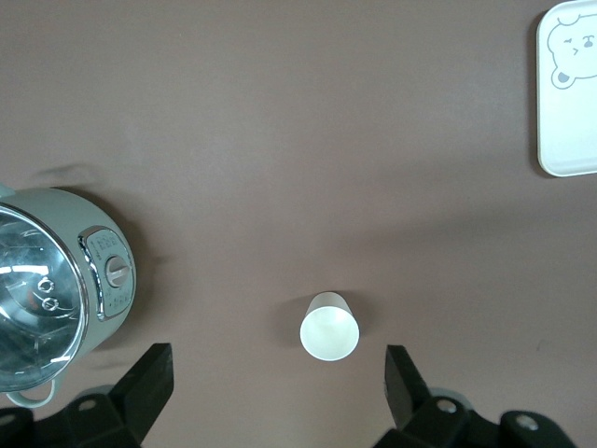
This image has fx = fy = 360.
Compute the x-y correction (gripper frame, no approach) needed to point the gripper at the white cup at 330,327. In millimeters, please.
47 millimeters to the right and 92 millimeters down
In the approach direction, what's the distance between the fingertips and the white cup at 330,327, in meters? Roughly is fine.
0.30 meters
